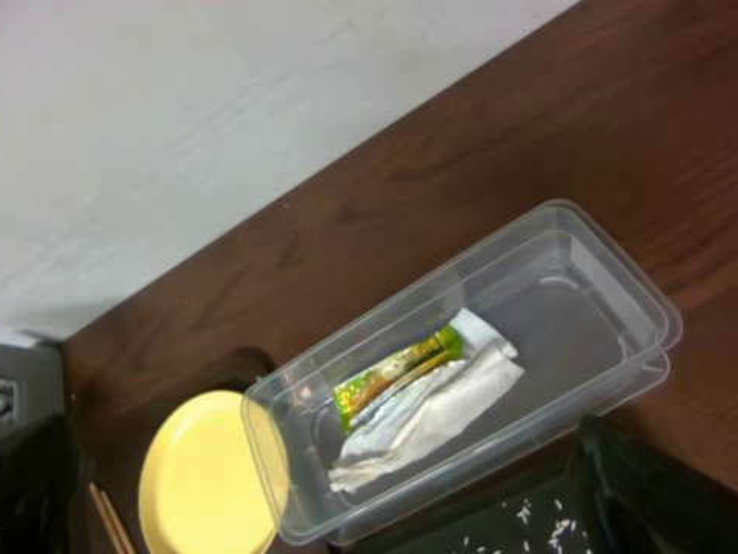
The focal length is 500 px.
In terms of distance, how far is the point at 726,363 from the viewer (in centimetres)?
40.0

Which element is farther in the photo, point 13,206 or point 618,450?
point 13,206

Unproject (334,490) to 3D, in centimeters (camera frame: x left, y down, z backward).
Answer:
(3.1, 18.8, -44.0)

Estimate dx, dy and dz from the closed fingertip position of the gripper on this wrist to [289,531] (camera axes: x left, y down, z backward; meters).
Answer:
(0.049, 0.155, -0.271)

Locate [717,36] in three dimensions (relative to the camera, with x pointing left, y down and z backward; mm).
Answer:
(-328, -228, -504)

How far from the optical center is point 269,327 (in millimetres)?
563

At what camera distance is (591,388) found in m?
0.374

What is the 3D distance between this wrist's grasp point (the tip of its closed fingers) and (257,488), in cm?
44.8

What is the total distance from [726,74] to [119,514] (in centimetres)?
76.2

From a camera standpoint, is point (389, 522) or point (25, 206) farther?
point (25, 206)

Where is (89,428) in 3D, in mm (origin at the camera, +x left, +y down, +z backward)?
(358, 194, -604)

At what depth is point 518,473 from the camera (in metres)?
0.414

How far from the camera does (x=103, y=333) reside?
0.662m

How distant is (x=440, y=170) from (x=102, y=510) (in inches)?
21.66

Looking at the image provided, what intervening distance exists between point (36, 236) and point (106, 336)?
7.06 inches

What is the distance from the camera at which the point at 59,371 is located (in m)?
0.663

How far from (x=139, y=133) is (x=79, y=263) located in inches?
8.12

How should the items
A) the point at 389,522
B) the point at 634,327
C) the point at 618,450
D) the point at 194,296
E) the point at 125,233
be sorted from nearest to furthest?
1. the point at 618,450
2. the point at 634,327
3. the point at 389,522
4. the point at 125,233
5. the point at 194,296

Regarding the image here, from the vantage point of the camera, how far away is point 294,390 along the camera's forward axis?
47.5 centimetres

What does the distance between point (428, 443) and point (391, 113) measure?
377 mm

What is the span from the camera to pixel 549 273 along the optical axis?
45.6cm

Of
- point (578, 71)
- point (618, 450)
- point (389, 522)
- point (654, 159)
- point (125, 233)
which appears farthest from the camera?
point (125, 233)

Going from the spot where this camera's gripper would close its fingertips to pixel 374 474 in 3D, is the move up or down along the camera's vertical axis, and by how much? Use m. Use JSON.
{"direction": "down", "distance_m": 0.139}

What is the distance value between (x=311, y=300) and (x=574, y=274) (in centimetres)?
26.5

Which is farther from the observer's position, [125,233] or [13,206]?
[125,233]

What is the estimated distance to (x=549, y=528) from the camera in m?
0.393

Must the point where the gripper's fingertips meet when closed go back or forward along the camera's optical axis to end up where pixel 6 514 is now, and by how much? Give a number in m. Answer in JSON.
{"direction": "back", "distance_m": 0.023}
